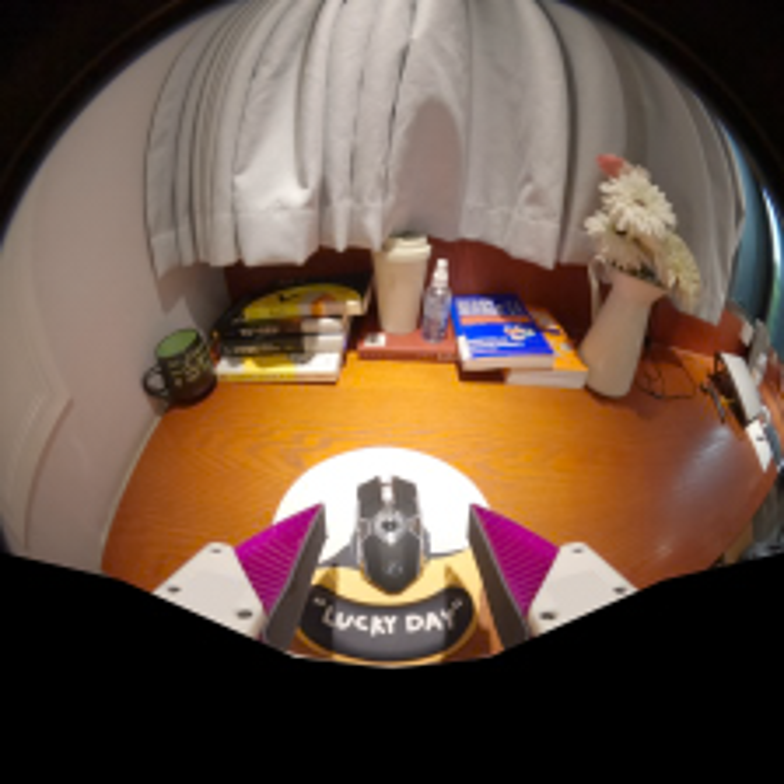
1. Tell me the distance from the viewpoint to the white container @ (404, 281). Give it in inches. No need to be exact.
About 18 in.
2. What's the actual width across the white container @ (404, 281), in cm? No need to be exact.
Somewhere near 7 cm.
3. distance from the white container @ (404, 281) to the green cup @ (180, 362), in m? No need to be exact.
I'd say 0.36 m.
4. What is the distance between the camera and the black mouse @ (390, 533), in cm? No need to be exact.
It's about 25 cm away.
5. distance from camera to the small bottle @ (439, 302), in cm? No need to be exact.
Around 45 cm.
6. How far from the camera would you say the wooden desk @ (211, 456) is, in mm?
351 mm from the camera.
